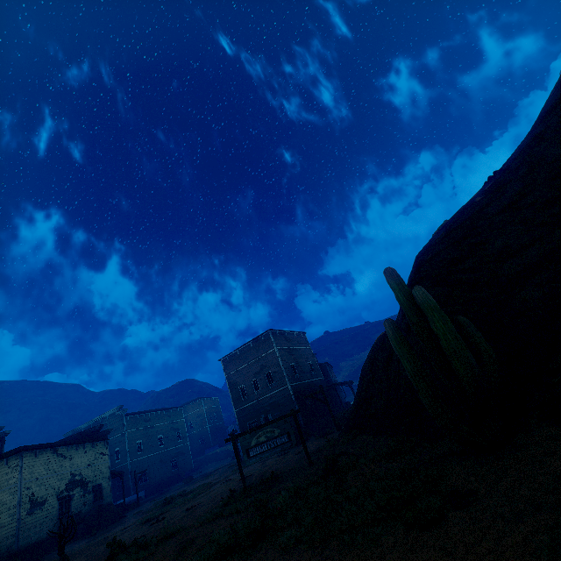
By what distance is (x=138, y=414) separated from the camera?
144 ft

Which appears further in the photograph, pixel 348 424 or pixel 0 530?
pixel 0 530

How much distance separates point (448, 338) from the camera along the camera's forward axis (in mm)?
5449

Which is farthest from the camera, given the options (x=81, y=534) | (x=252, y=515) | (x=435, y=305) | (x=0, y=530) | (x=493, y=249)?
(x=81, y=534)

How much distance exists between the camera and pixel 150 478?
40.7 meters

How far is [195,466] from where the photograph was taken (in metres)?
52.5

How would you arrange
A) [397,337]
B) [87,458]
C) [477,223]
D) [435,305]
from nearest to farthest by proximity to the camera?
[435,305] < [397,337] < [477,223] < [87,458]

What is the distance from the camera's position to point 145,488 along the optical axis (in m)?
39.5

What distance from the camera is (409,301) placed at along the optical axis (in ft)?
21.1

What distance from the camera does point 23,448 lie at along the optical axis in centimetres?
2222

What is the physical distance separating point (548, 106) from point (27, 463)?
3906 centimetres

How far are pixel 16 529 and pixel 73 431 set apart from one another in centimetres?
3069

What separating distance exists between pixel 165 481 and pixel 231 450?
1343 cm

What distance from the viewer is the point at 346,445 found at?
1179 cm

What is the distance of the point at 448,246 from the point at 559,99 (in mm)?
7841

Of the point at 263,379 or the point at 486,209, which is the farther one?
the point at 263,379

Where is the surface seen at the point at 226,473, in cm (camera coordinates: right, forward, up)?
(-463, 2411, -1661)

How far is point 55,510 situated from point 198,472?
1006 inches

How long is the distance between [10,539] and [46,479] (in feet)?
12.4

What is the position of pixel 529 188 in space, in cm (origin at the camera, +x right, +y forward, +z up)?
(840, 945, 309)

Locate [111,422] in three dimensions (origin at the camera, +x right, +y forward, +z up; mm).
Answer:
(-25604, 42562, -21481)

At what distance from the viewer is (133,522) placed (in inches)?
680

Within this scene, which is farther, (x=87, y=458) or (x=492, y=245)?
(x=87, y=458)
